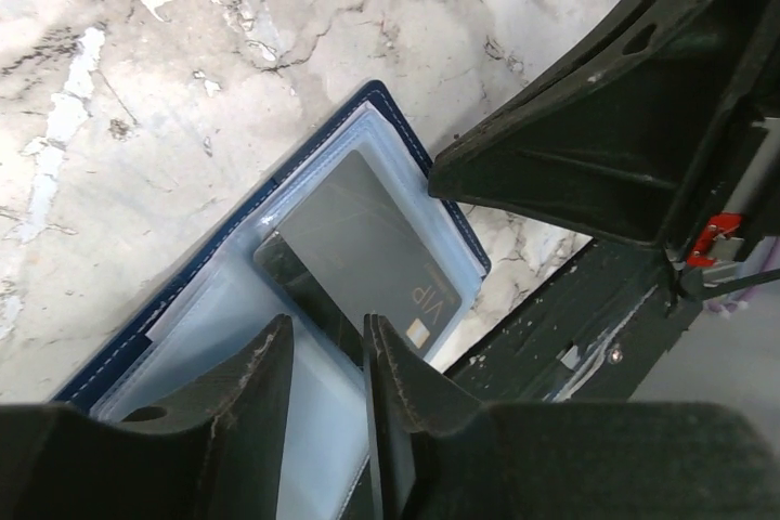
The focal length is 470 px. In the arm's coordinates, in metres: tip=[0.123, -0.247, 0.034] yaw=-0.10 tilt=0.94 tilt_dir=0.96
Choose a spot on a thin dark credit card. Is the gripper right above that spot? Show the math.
Thin dark credit card: at (347, 259)
Where the gripper would land: (301, 315)
Gap right in the picture ≈ 0.018 m
Gap up in the picture ≈ 0.019 m
Picture right, in the arm's axes = (cos(yaw), sin(yaw)) = (cos(-0.10), sin(-0.10)) = (0.995, -0.100)
Picture up, in the arm's axes = (-sin(yaw), cos(yaw)) = (0.100, 0.995)
Move = gap right × picture right + gap up × picture up = 0.018 × (0.995, -0.100) + 0.019 × (0.100, 0.995) = (0.020, 0.017) m
Target = tip + move = (0.123, -0.247) + (0.020, 0.017) = (0.143, -0.230) m
Distance to move = √(0.020² + 0.017²) = 0.026 m
Lined up (within 0.02 m)? 0.026 ≥ 0.02, so no
